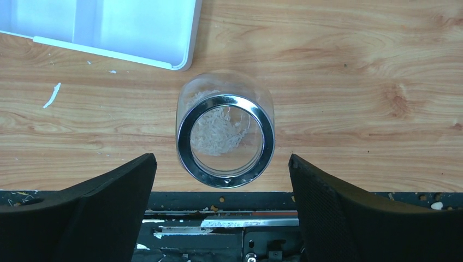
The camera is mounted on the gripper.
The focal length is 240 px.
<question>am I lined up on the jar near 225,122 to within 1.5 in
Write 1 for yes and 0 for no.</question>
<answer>0</answer>
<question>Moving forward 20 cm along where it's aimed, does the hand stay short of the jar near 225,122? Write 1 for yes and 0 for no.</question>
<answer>0</answer>
